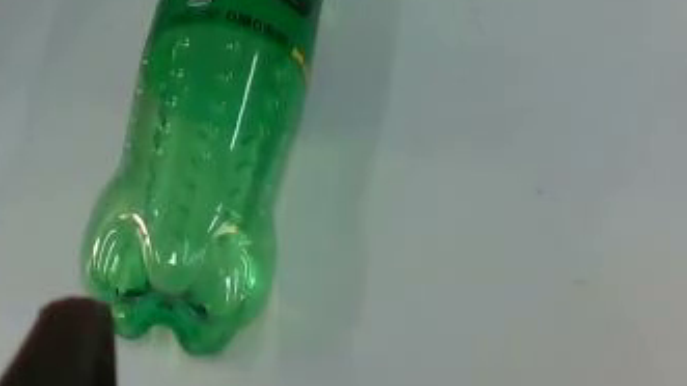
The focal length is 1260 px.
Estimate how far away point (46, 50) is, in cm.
51.1
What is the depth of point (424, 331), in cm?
42.4
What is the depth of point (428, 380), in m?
0.413
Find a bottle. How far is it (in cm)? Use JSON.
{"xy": [179, 241], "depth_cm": 40.0}
